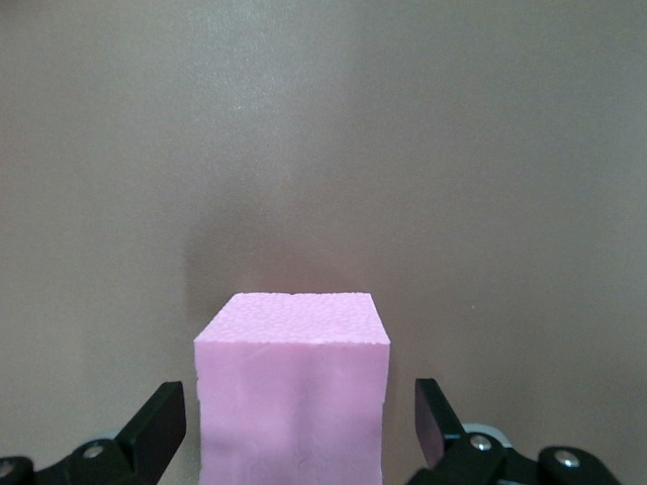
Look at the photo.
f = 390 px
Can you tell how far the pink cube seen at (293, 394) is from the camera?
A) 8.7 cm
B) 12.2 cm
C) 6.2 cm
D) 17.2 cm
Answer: B
